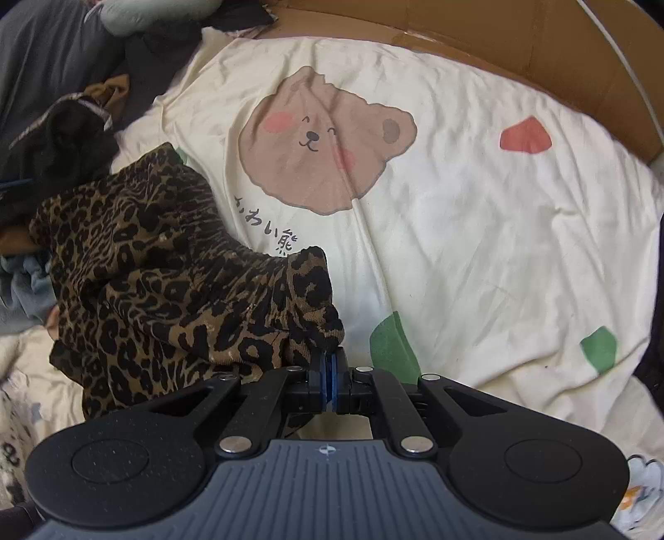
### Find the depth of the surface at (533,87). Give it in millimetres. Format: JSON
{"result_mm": 308}

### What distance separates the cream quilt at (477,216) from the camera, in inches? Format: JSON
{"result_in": 10.7}

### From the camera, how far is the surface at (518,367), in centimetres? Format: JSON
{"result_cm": 22.8}

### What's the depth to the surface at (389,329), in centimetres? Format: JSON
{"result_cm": 24.5}

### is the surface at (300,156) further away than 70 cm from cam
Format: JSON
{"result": false}

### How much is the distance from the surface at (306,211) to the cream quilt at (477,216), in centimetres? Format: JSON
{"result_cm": 16.9}

